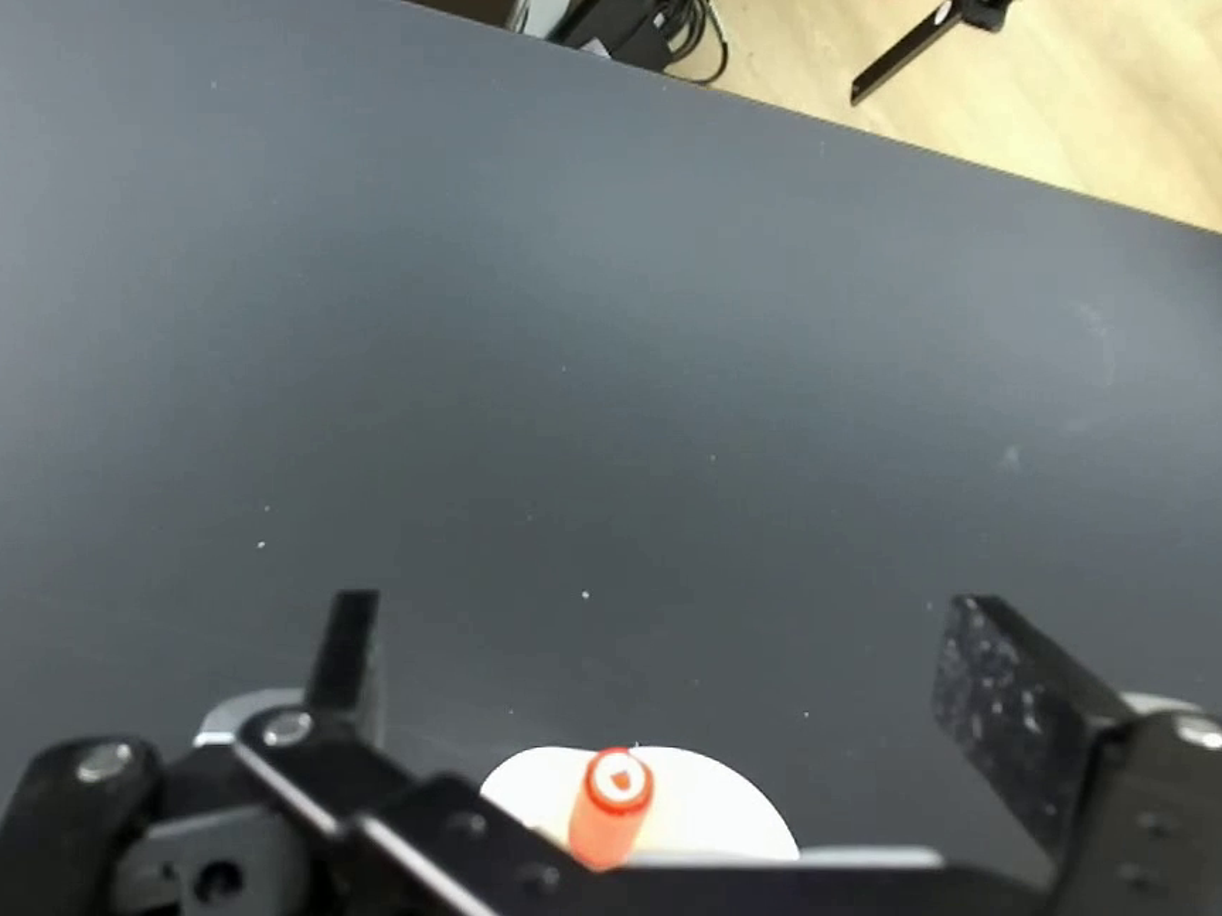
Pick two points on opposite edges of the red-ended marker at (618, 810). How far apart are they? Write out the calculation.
Physical span ≈ 1.7 cm
Endpoints: (576, 797), (643, 819)
Span in pixels = √((643 - 576)² + (819 - 797)²) = 71 px
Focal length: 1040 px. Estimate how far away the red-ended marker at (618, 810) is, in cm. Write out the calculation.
Depth = focal length · physical span / span in pixels = 1040 · 1.7 / 71 = 24.9 cm
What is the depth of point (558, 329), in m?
0.396
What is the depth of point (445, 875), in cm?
8.6
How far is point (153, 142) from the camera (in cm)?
37.2
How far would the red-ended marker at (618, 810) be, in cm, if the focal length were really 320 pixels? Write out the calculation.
Depth = focal length · physical span / span in pixels = 320 · 1.7 / 71 = 7.7 cm
